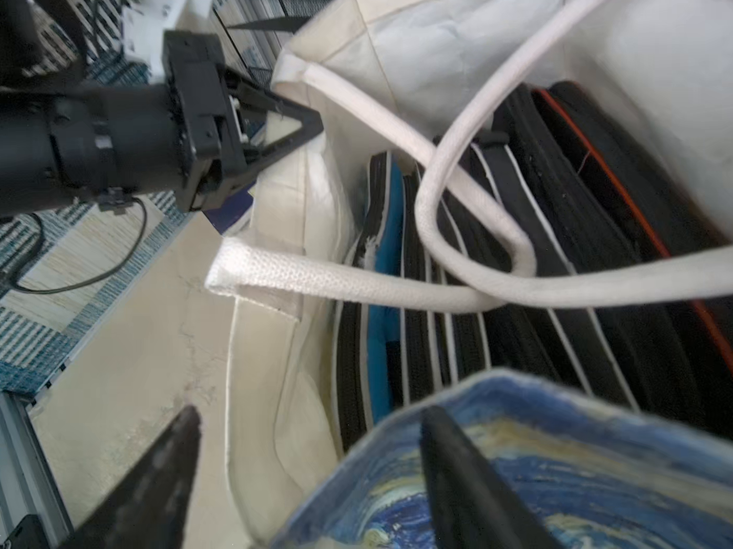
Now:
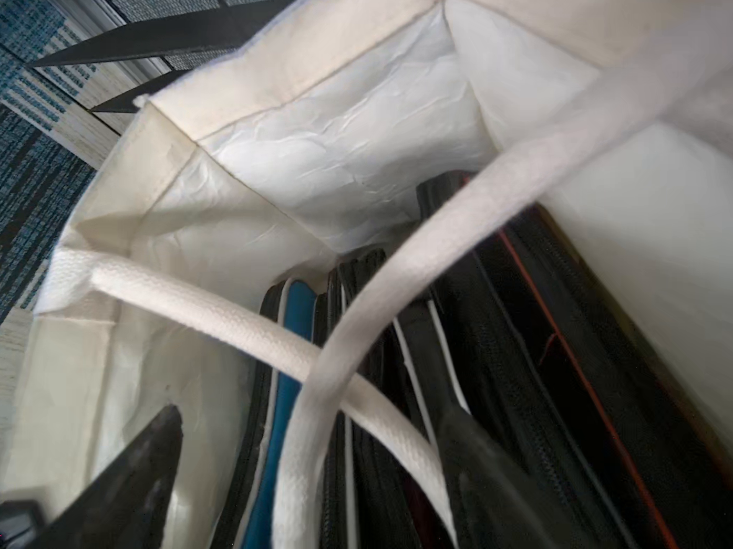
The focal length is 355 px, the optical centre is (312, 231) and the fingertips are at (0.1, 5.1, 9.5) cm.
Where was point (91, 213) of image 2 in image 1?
[296, 48]
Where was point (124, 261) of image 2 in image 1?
[323, 68]
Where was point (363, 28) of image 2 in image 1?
out of view
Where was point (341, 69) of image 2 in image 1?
out of view
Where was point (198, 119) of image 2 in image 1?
[377, 5]
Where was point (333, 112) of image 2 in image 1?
[471, 6]
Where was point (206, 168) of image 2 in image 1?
[365, 44]
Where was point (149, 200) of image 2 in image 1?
[325, 54]
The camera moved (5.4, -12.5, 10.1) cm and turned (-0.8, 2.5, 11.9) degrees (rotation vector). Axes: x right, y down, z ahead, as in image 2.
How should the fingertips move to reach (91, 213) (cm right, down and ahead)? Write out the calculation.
In image 1: (296, 48)
Lens distortion: small, but non-square pixels can throw off triangulation
Depth ~ 16.6 cm
Right of the camera = (x - centre x) * depth / focal length = (91 - 312) * 16.6 / 355 = -10.3 cm
Down from the camera = (y - centre y) * depth / focal length = (213 - 231) * 16.6 / 355 = -0.8 cm
Offset = (right, down, depth) - fingertips = (-10.3, -0.8, 16.6) - (0.1, 5.1, 9.5) = (-10.4, -5.9, 7.1) cm
Is that point where the fingertips would close? no
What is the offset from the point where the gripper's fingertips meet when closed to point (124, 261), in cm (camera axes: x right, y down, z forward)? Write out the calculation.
In image 1: (323, 68)
Lens distortion: small, but non-square pixels can throw off triangulation
Depth ~ 14.3 cm
Right of the camera = (x - centre x) * depth / focal length = (124 - 312) * 14.3 / 355 = -7.6 cm
Down from the camera = (y - centre y) * depth / focal length = (261 - 231) * 14.3 / 355 = 1.2 cm
Offset = (right, down, depth) - fingertips = (-7.6, 1.2, 14.3) - (0.1, 5.1, 9.5) = (-7.7, -3.9, 4.8) cm
Is that point where the fingertips would close? no
